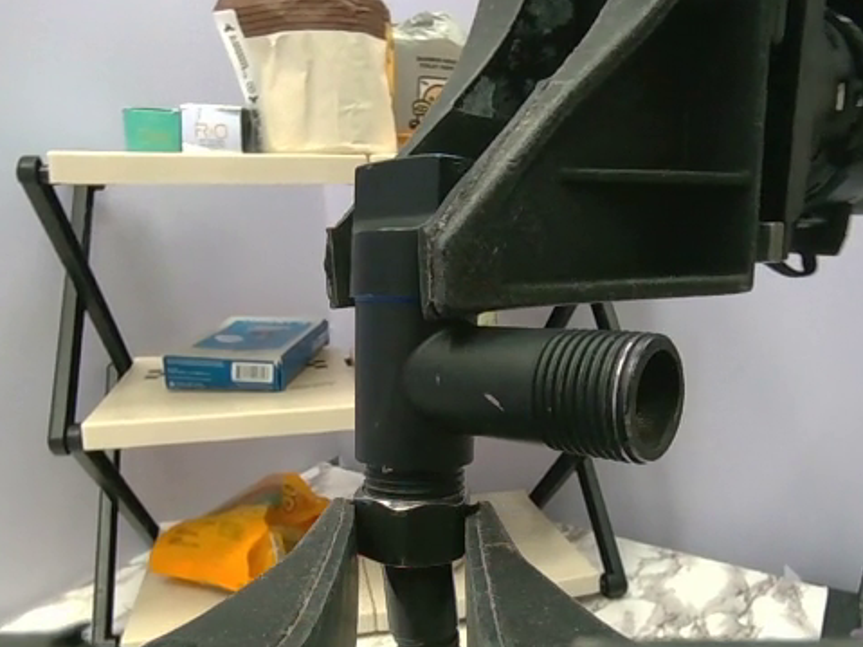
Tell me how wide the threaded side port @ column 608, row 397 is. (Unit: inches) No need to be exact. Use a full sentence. Edge to edge, the threaded side port @ column 608, row 397 spans 1 in.
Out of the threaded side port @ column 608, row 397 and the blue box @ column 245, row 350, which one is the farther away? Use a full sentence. Of the threaded side port @ column 608, row 397 and the blue box @ column 245, row 350, the more distant from the viewpoint is the blue box.
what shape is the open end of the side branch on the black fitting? It's round, like a hollow cylinder.
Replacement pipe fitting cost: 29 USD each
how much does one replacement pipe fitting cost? 29 USD
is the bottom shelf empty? No, an orange bag is on it.
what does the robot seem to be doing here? Gripping or handling a black pipe fitting.
